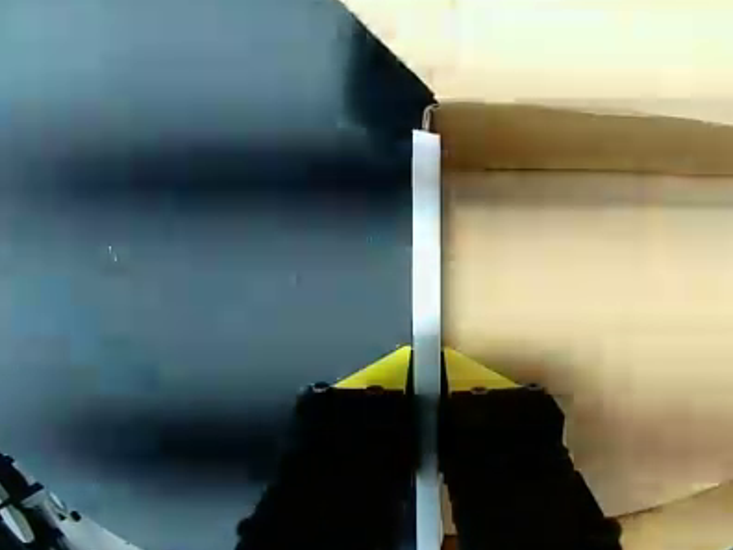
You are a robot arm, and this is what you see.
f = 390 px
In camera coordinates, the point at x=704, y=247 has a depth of 10 cm.
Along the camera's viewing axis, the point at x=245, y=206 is 12 cm out.
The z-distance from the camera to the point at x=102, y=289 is 14 cm.
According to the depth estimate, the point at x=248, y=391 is 13 cm from the camera.
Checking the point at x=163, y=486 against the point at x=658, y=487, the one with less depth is the point at x=658, y=487.
